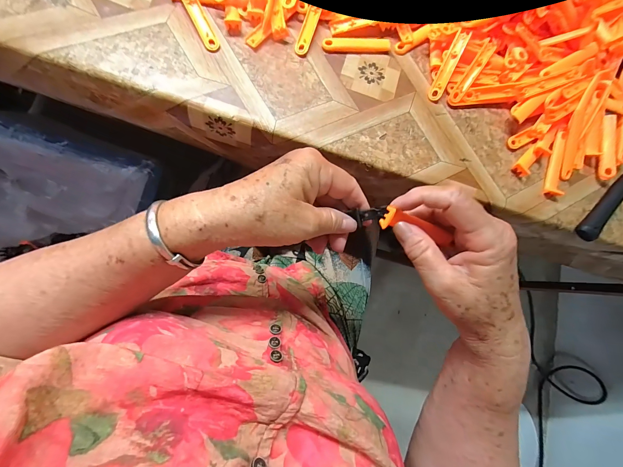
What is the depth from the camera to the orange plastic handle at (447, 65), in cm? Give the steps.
Opposite edges: (465, 30), (430, 101)
True span parallel to the image plane ≈ 8.6 cm
Apparent span = sqrt((465 - 430)^2 + (101 - 30)^2) = 79 px
Focal length ≈ 280 px
Depth = focal length * true span / apparent span = 280 * 8.6 / 79 = 30.5 cm
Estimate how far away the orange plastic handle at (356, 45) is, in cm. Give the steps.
Opposite edges: (321, 45), (391, 46)
True span parallel to the image plane ≈ 7.7 cm
Apparent span = sqrt((391 - 321)^2 + (46 - 45)^2) = 70 px
Depth = focal length * true span / apparent span = 280 * 7.7 / 70 = 30.8 cm
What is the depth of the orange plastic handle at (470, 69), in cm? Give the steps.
Opposite edges: (493, 40), (450, 105)
True span parallel to the image plane ≈ 8.8 cm
Apparent span = sqrt((493 - 450)^2 + (105 - 40)^2) = 78 px
Depth = focal length * true span / apparent span = 280 * 8.8 / 78 = 31.6 cm
